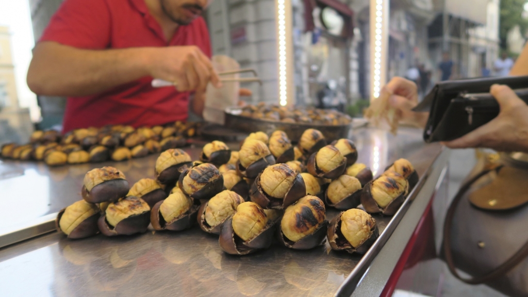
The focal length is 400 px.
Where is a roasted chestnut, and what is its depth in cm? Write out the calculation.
Position in the image: (246, 230)
Opposite edges: (221, 249), (266, 216)
Span in the image = √((266 - 221)² + (249 - 216)²) = 56 px
Real span ≈ 3.3 cm
Depth = focal length · real span / span in the image = 400 · 3.3 / 56 = 23.6 cm
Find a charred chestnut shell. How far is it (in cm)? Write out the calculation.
Position in the image: (275, 202)
Opposite edges: (249, 197), (306, 189)
Span in the image = √((306 - 249)² + (197 - 189)²) = 58 px
Real span ≈ 3.4 cm
Depth = focal length · real span / span in the image = 400 · 3.4 / 58 = 23.4 cm
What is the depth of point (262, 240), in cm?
23.6
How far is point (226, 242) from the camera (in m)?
0.235
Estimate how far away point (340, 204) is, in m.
0.286
